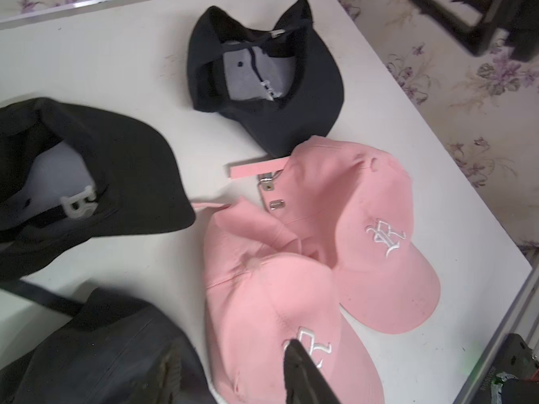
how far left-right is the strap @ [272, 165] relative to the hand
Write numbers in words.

Right: two inches.

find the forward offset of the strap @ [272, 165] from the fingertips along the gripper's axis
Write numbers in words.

Twelve inches.

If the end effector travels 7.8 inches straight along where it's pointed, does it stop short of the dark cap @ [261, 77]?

Yes.

